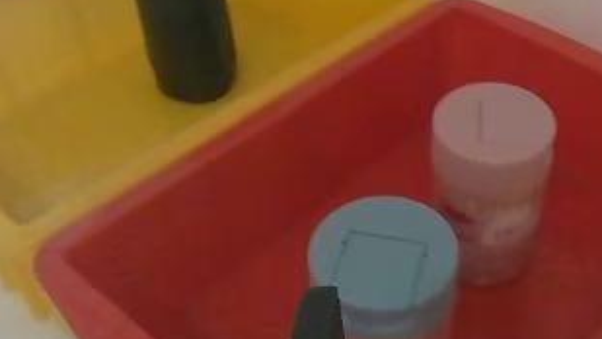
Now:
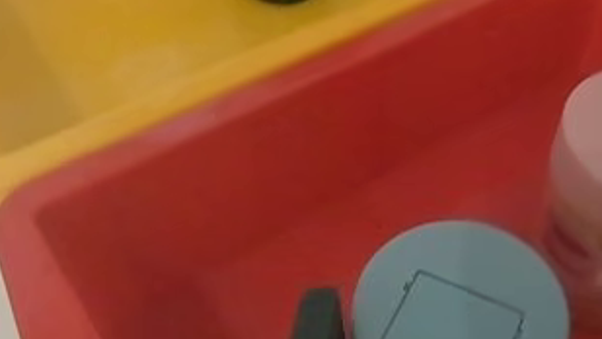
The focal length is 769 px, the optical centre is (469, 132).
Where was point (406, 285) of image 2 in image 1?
[343, 241]
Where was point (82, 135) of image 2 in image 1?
[85, 200]
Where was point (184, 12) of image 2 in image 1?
[124, 122]
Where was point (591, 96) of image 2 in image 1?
[449, 107]
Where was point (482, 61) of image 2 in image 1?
[371, 108]
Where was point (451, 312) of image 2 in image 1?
[376, 250]
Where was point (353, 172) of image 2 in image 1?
[288, 209]
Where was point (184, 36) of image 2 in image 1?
[128, 139]
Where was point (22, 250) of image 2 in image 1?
[61, 280]
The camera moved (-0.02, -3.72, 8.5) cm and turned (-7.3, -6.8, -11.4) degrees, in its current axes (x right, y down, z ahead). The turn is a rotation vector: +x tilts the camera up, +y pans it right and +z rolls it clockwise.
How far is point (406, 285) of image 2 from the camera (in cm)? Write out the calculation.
In image 1: (343, 241)
Lens distortion: small
With the camera's turn undone = (343, 241) rotated by (7.3, 6.8, 11.4) degrees = (427, 125)
Shift in y = 125 - 285 = -160 px
Pixels from centre = 125 - 132 = -7 px
Depth = (focal length * move down - pixels from centre * move ahead) / shift = (769 * (-3.72) - (-7) * 8.5) / (-160) = (-2860.68 - (-59.5)) / (-160) = -2801.18 / (-160) = 17.5 cm
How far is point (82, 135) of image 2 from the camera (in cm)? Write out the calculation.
In image 1: (85, 200)
Lens distortion: small
With the camera's turn undone = (85, 200) rotated by (7.3, 6.8, 11.4) degrees = (196, 37)
Shift in x = 196 - 82 = 114 px
Pixels from centre = 196 - 469 = -273 px
Depth = (focal length * move right - pixels from centre * move ahead) / shift = (769 * (-0.02) - (-273) * 8.5) / 114 = (-15.38 - (-2320.5)) / 114 = 2305.12 / 114 = 20.2 cm
